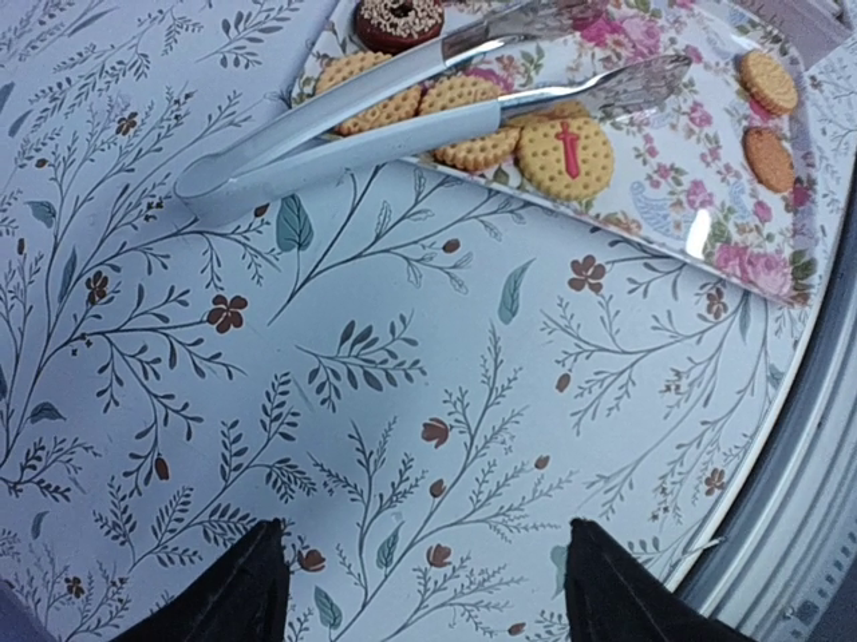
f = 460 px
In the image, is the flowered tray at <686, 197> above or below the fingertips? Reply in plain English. In the image, the flowered tray at <686, 197> is above the fingertips.
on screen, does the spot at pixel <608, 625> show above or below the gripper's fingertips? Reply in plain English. In the 2D image, the spot at pixel <608, 625> is below the gripper's fingertips.
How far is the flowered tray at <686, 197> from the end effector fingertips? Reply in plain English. The gap from the gripper tips to the flowered tray at <686, 197> is around 210 mm.
